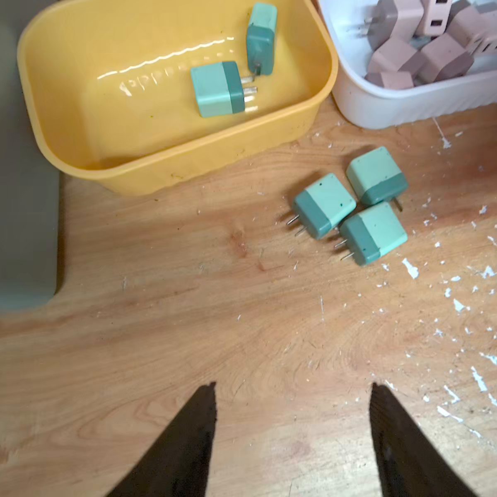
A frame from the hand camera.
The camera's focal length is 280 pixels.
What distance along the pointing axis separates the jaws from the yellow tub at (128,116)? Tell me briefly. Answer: Close to 24.2 centimetres.
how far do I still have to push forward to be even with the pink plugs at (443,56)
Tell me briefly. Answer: 28.2 centimetres from the fingertips.
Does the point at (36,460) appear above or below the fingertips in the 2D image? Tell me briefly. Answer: The point at (36,460) appears below the fingertips in the 2D image.
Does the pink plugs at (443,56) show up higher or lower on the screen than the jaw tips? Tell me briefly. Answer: The pink plugs at (443,56) is higher in the frame.
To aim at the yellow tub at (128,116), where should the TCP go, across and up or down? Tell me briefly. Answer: It needs 16.3 centimetres to the left and 6.6 centimetres up.
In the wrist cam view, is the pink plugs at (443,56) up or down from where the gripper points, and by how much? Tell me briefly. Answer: 11.7 centimetres up in the wrist view.
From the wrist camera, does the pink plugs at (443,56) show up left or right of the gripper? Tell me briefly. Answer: That's right.
